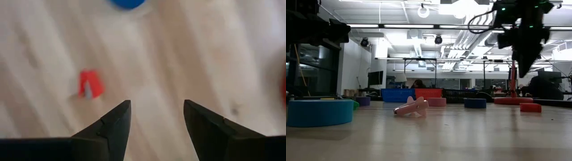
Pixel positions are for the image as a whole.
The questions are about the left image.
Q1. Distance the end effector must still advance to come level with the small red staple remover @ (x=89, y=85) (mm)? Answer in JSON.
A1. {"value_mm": 88}

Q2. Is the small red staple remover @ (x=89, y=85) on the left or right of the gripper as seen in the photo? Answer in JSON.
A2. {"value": "left"}

